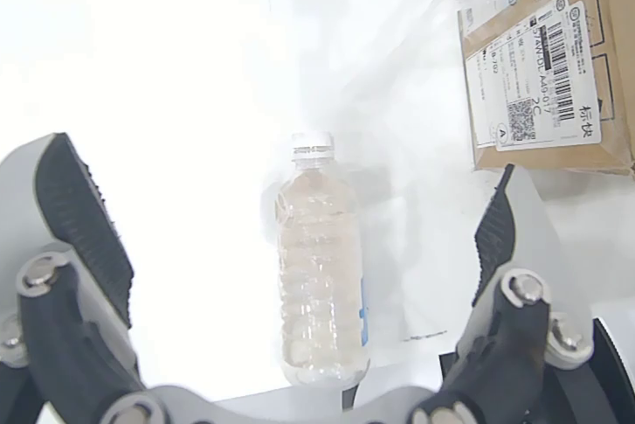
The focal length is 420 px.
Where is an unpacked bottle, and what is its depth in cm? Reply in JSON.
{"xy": [320, 278], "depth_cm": 28.3}
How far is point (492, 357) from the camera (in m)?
0.07
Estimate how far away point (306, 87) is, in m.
0.35
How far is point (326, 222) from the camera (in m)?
0.29
